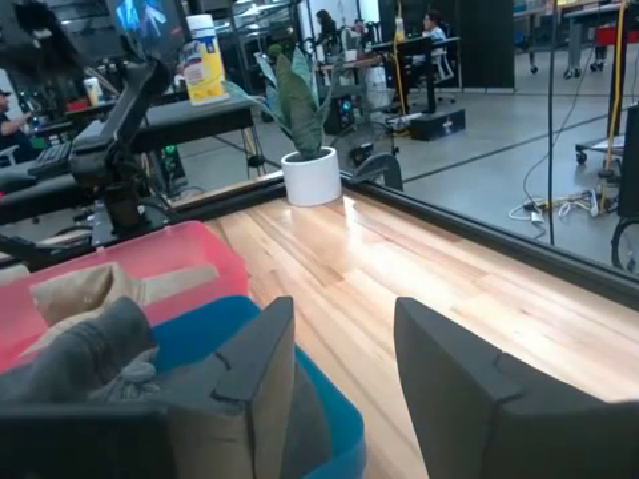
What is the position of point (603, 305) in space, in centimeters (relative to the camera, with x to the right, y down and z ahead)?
(23.6, 5.5, 36.2)

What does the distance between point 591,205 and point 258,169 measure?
6.267 feet

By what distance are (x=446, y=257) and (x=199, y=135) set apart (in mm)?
756

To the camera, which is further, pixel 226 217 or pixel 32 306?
pixel 226 217

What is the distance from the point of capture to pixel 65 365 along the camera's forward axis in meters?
0.243

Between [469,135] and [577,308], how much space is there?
396.3 centimetres

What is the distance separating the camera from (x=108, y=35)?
2.212ft

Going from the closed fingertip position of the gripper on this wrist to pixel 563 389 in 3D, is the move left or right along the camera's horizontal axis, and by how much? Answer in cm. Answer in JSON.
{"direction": "right", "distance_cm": 2.9}

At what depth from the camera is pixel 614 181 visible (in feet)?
7.963

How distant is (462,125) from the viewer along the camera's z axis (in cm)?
425.5

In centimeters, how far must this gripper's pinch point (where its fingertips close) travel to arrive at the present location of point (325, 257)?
42.3

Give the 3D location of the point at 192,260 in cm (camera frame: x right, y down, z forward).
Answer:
(-16.2, 2.6, 54.5)

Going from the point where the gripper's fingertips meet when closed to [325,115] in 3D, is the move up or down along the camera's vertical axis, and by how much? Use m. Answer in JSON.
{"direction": "up", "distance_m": 0.212}

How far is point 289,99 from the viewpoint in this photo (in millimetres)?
627

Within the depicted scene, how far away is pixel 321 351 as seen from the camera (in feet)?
1.214

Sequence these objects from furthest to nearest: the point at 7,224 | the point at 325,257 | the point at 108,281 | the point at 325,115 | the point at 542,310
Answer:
the point at 7,224 → the point at 325,115 → the point at 325,257 → the point at 108,281 → the point at 542,310

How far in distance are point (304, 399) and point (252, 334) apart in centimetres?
18.4

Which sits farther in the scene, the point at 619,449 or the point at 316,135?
the point at 316,135

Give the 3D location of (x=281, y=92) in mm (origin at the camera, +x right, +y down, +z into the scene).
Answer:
(-55, -213, 624)

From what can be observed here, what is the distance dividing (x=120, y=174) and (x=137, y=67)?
0.241m

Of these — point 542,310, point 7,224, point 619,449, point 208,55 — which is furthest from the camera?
point 208,55

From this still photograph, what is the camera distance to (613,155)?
2.574m

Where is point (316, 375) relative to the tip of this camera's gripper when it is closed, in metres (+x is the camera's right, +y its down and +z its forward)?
(-0.009, 0.063, 0.149)

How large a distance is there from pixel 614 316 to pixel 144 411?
1.327ft

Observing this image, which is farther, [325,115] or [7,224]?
[7,224]

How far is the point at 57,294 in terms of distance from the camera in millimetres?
443

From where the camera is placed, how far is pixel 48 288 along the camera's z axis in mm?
450
